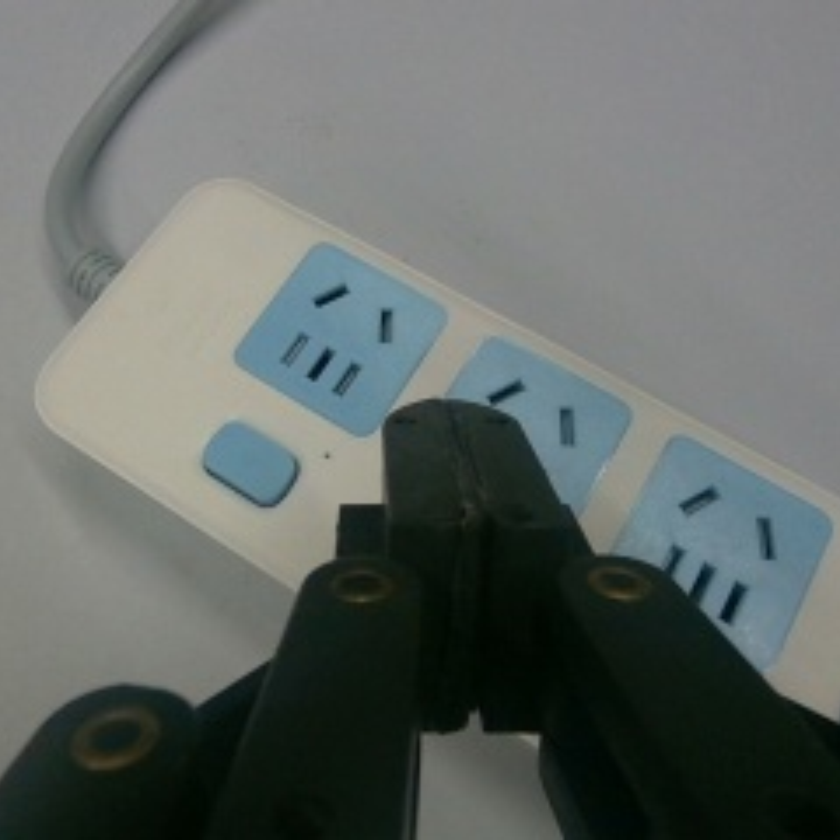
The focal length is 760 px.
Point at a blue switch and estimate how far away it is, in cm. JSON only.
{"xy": [250, 467], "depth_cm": 14.8}
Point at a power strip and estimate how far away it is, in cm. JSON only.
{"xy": [155, 334], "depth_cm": 16.0}
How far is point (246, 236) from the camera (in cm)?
16.7
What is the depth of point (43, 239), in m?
0.202
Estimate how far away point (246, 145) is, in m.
0.210
